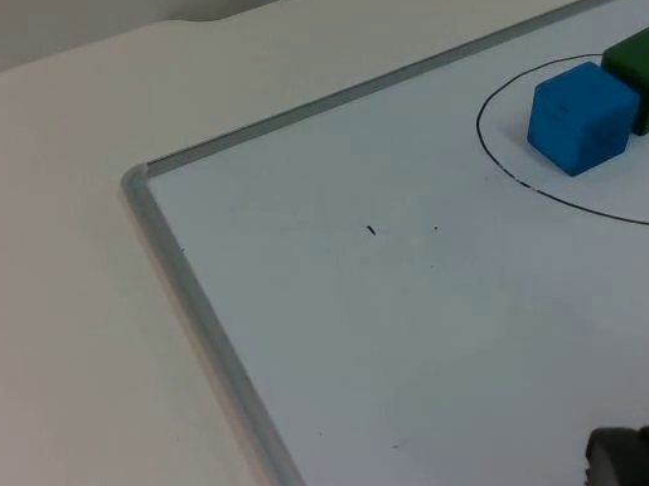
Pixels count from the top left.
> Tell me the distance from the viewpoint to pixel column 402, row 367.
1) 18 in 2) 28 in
1) 18 in
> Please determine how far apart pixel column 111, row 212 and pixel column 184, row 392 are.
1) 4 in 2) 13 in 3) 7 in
3) 7 in
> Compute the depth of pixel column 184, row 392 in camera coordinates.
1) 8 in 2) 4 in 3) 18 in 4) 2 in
3) 18 in
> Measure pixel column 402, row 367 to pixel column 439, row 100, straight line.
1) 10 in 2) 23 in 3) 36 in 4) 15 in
1) 10 in
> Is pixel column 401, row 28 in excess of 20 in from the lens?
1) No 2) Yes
2) Yes
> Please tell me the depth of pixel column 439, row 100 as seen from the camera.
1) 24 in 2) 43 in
1) 24 in
